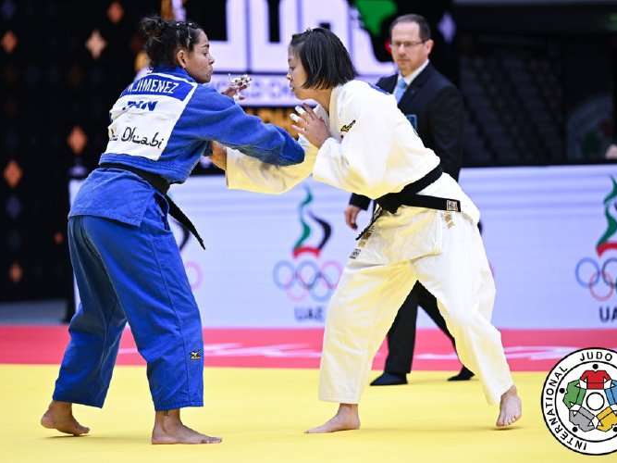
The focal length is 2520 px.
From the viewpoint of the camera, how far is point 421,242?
8723mm

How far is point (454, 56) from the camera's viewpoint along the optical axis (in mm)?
21555

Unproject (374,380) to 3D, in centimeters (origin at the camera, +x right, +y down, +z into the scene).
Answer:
(31, 69, 1175)

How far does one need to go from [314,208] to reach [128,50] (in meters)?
5.94

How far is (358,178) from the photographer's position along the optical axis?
8.26m

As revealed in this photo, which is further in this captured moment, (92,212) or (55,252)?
(55,252)

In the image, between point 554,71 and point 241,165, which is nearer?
point 241,165

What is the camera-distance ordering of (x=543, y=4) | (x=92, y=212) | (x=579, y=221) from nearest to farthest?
(x=92, y=212) < (x=579, y=221) < (x=543, y=4)

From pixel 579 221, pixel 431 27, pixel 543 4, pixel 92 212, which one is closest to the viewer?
pixel 92 212

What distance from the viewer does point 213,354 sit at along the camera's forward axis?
46.5 feet

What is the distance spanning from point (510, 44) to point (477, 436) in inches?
913

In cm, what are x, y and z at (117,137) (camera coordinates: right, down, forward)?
(-64, -32, 847)

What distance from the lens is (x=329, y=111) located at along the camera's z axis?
881 centimetres

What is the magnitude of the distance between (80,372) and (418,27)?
3855mm

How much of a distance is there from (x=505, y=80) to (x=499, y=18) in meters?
0.75

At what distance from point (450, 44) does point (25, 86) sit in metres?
4.08

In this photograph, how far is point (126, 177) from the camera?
8338mm

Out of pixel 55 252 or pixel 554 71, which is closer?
pixel 55 252

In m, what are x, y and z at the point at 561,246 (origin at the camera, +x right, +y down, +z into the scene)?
(1.58, 0.10, 15.76)

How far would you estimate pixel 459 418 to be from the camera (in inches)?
363

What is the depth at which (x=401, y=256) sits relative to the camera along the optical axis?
28.9 feet

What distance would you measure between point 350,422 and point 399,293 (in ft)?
1.88

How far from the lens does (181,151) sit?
27.7 ft
